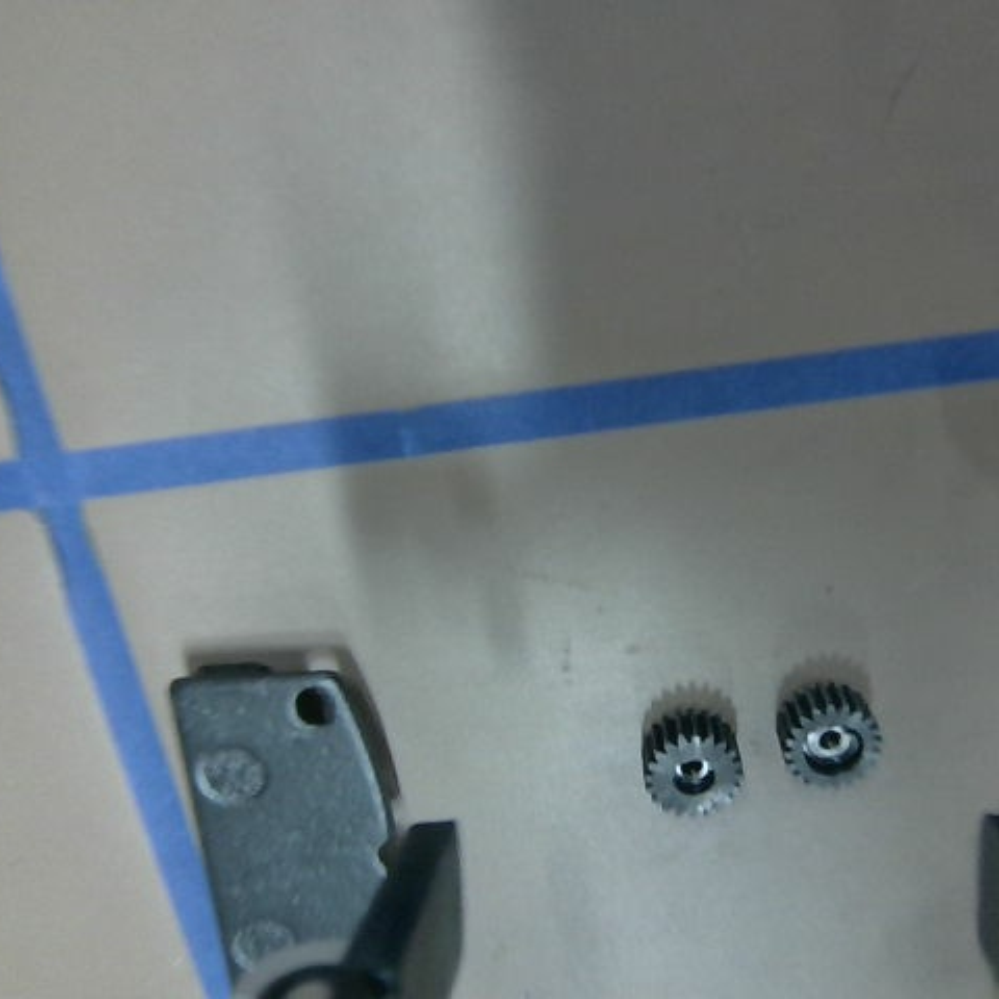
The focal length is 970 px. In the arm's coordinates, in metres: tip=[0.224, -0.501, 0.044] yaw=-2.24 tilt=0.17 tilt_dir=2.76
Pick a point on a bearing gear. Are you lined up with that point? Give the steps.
Bearing gear: at (692, 758)
Where the gripper would land: (684, 694)
Gap right in the image ≈ 0.001 m
Gap up in the image ≈ -0.012 m
Image right, in the arm's axes = (cos(yaw), sin(yaw)) = (cos(-2.24), sin(-2.24)) = (-0.620, -0.784)
Image up, in the arm's axes = (-sin(yaw), cos(yaw)) = (0.784, -0.620)
Move = gap right * image right + gap up * image up = 0.001 * (-0.620, -0.784) + (-0.012) * (0.784, -0.620) = (-0.010, 0.007) m
Goal = tip + move = (0.224, -0.501) + (-0.010, 0.007) = (0.214, -0.494) m
Length of the move = sqrt((-0.010)^2 + 0.007^2) = 0.012 m
Lined up (within 0.02 m)? 0.012 < 0.02, so yes
